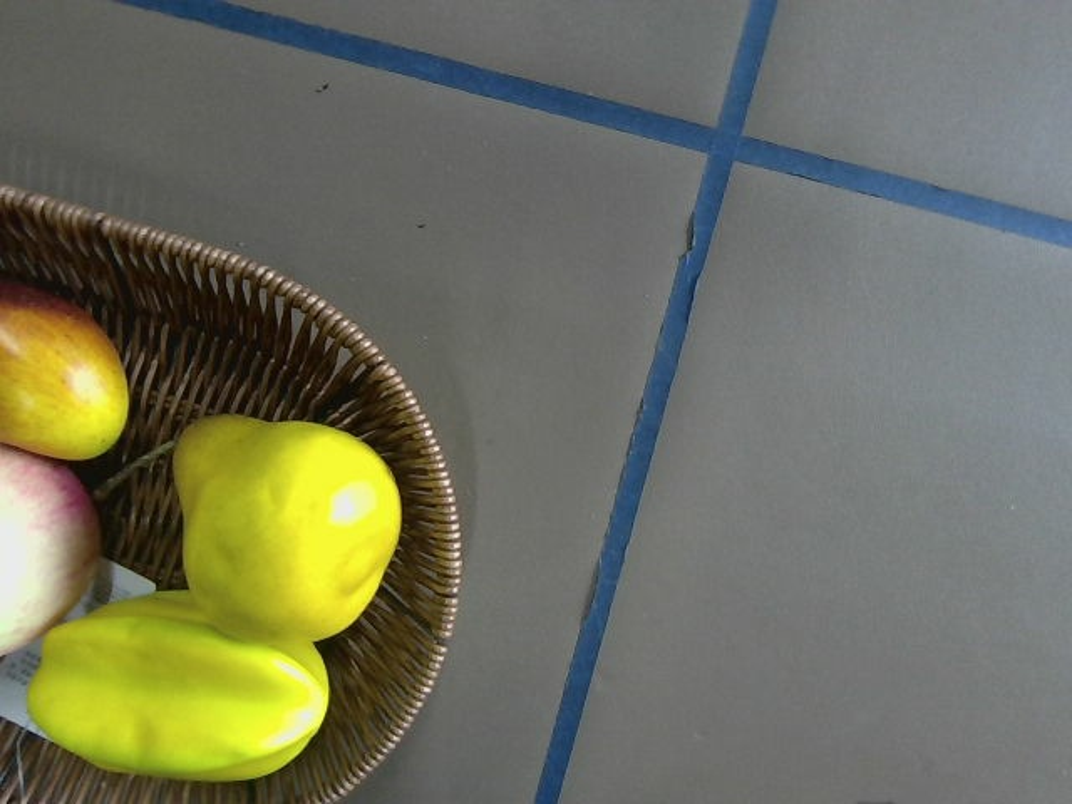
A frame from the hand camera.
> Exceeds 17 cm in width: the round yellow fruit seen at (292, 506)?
No.
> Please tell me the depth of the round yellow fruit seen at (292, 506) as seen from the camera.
Looks like 249 mm.
